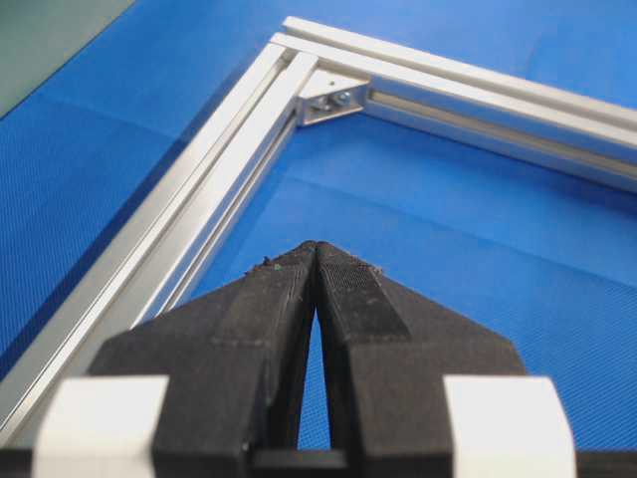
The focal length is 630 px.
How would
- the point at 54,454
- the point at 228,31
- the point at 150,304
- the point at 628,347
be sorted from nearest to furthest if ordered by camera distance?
1. the point at 54,454
2. the point at 150,304
3. the point at 628,347
4. the point at 228,31

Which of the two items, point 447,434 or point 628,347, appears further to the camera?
point 628,347

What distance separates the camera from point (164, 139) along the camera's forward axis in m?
0.326

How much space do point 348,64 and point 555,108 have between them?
0.108 meters

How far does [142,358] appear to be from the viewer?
73 mm

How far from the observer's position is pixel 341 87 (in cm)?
32.2

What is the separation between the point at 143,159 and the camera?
0.316 metres

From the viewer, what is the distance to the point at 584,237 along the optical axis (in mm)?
304

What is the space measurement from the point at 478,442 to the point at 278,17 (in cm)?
38.4

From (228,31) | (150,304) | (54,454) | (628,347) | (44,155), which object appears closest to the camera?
(54,454)

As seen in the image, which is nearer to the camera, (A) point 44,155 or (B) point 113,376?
(B) point 113,376

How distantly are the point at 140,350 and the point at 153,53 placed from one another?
0.330 metres

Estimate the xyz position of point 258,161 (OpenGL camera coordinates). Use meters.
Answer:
(-0.023, 0.034, -0.298)

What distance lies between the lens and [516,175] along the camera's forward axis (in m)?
0.328

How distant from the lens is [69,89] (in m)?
0.347

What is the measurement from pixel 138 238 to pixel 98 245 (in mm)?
42

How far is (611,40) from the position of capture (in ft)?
1.380

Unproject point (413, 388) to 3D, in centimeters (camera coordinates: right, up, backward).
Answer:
(1.1, -1.6, -6.7)

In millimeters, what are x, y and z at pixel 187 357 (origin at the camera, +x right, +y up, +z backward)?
(-14, -14, -73)

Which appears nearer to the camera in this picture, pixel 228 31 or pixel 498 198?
pixel 498 198

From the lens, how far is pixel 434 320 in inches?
3.33

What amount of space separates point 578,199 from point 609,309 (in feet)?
0.218
